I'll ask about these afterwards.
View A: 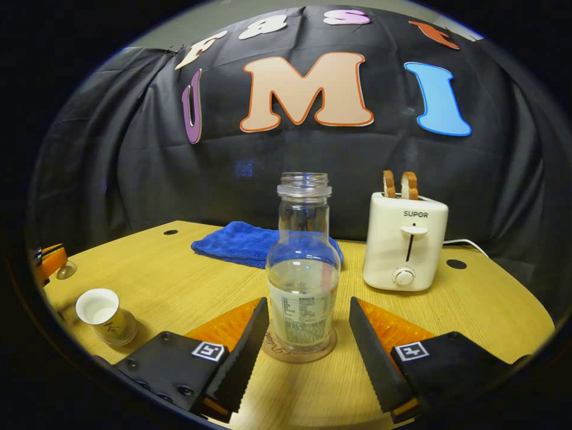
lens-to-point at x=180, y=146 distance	64.9 cm
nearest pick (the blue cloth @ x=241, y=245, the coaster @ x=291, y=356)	the coaster
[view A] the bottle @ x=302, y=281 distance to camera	12.7 cm
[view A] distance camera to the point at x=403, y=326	8.1 cm
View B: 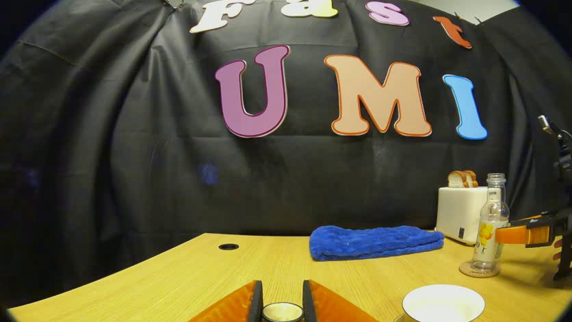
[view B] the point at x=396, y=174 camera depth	63.3 cm
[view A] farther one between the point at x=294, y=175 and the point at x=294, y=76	the point at x=294, y=76
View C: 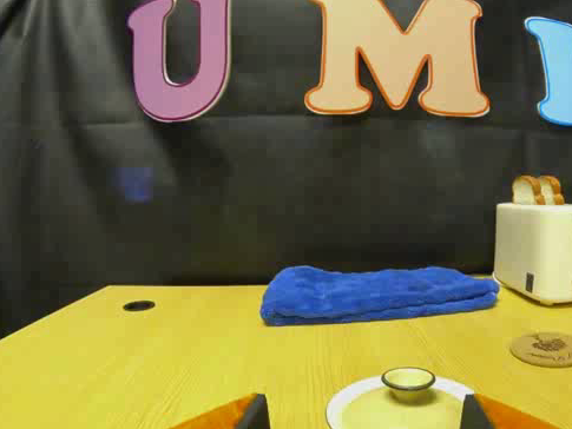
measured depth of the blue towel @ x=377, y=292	54.5 cm
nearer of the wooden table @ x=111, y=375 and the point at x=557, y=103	the wooden table @ x=111, y=375
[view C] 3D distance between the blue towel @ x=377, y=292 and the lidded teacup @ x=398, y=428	40.5 cm
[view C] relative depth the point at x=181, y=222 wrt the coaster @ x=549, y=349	41.5 cm
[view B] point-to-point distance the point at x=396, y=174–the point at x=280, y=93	44.9 cm
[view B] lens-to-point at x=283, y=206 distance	67.2 cm
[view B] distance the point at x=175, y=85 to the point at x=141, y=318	77.8 cm
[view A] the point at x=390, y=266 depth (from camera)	25.2 cm
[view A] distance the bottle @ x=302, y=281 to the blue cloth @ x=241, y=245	34.6 cm
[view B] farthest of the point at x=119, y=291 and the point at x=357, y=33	the point at x=357, y=33
